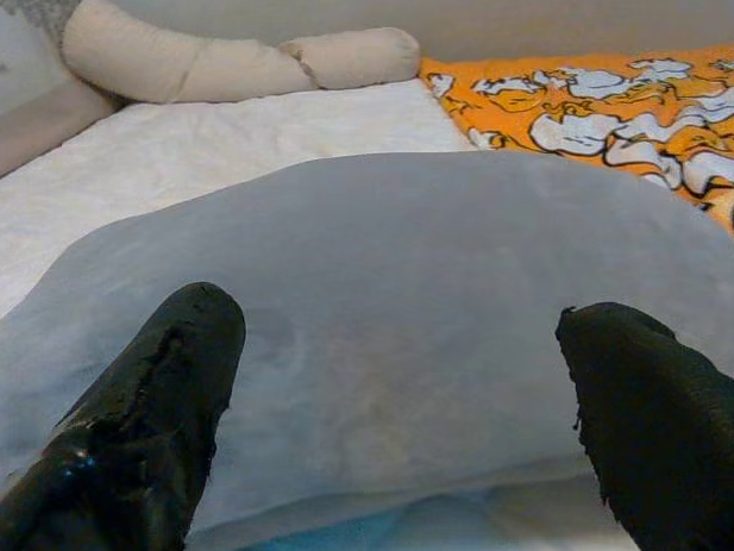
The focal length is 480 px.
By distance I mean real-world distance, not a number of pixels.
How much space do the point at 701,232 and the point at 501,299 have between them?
0.392ft

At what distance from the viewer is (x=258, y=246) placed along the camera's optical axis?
21.1cm

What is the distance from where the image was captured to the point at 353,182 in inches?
10.06

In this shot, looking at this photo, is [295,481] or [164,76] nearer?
[295,481]

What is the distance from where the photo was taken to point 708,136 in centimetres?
64.4

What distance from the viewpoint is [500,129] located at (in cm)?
75.1

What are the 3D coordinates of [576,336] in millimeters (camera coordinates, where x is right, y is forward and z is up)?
(42, 97, -12)

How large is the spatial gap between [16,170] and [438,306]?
33.09 inches

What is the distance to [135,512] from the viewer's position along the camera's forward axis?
2.41 inches

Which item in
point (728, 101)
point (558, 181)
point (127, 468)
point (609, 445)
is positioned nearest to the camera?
point (127, 468)

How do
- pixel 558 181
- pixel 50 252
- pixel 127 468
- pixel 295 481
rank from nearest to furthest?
pixel 127 468, pixel 295 481, pixel 558 181, pixel 50 252

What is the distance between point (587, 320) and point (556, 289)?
0.11 m

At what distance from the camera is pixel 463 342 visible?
185 mm

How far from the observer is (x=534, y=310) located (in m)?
0.19

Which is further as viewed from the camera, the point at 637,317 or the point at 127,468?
the point at 637,317

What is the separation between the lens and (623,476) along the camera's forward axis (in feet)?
0.26

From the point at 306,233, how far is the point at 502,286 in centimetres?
8.8

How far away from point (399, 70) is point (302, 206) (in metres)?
0.95

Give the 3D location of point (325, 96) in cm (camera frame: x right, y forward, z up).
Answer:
(-8.7, 100.2, 36.9)

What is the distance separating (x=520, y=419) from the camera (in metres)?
0.18

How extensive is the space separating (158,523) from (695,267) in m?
0.23

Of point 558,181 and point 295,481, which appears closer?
point 295,481

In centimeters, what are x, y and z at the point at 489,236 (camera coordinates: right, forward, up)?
(5.5, 21.7, 1.7)
